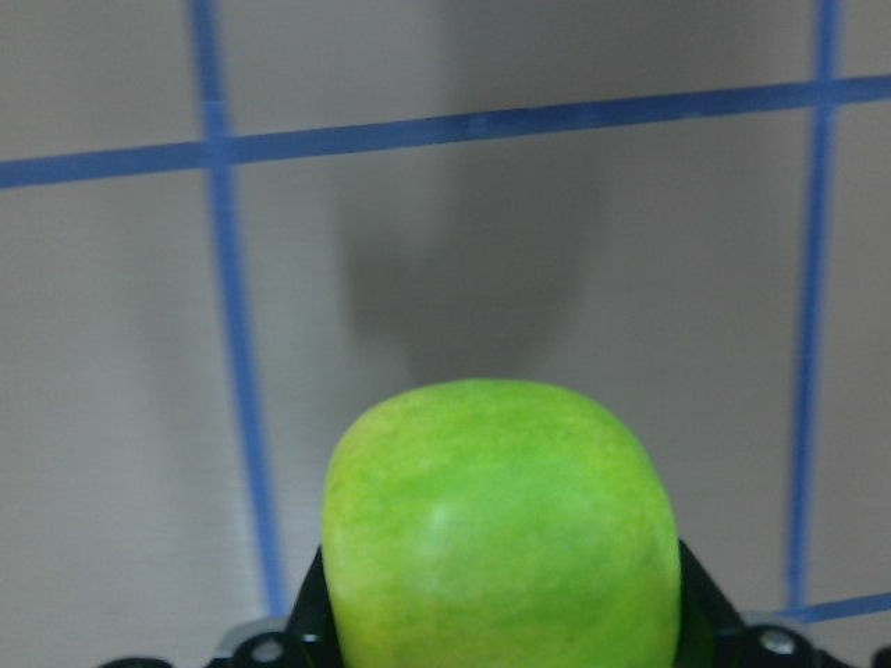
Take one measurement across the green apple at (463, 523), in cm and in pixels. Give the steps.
Real size: about 8.2 cm
Edges: (322, 523), (674, 523)
Apparent size = 674 - 322 = 352 px
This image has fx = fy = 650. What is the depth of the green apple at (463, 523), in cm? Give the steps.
Distance = focal length * real size / apparent size = 650 * 8.2 / 352 = 15.1 cm
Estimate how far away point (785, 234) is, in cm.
27.5
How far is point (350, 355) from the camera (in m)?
0.27
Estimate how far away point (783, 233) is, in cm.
27.5
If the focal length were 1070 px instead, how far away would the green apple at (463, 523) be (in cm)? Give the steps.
Distance = focal length * real size / apparent size = 1070 * 8.2 / 352 = 24.9 cm
